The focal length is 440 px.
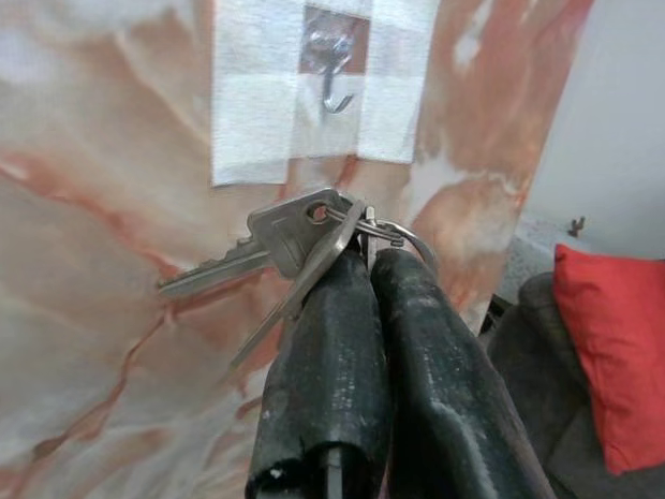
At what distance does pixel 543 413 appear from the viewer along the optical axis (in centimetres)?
87.2

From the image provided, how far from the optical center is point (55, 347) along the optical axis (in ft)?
0.53

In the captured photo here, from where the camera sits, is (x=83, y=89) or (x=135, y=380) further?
(x=135, y=380)

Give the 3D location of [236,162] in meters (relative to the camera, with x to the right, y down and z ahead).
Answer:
(-0.038, -0.034, 0.167)

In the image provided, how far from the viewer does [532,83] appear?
23.6 cm

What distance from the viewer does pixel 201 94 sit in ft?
0.49

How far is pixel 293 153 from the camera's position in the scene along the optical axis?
7.04 inches

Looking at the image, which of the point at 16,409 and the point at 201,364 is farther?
the point at 201,364

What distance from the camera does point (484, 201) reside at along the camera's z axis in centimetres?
25.7

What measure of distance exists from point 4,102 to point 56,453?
14.6 cm

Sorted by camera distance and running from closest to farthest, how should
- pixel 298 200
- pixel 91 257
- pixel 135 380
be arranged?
1. pixel 298 200
2. pixel 91 257
3. pixel 135 380

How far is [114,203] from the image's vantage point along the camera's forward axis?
0.15 metres

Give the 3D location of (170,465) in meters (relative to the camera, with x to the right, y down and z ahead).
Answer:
(-0.084, 0.111, 0.220)

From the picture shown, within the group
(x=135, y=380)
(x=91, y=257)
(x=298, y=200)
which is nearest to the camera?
(x=298, y=200)

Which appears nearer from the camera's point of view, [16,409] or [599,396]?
[16,409]

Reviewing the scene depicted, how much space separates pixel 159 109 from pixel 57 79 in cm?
3.0

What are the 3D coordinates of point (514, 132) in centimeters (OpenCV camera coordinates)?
(10.4, -6.7, 24.5)

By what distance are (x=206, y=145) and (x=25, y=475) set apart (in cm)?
16.0

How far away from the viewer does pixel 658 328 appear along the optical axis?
2.536ft

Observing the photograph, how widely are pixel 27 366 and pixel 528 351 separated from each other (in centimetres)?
91.1

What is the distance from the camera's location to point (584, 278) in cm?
79.8

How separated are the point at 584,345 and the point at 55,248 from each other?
2.859ft

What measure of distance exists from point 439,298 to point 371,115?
0.451ft
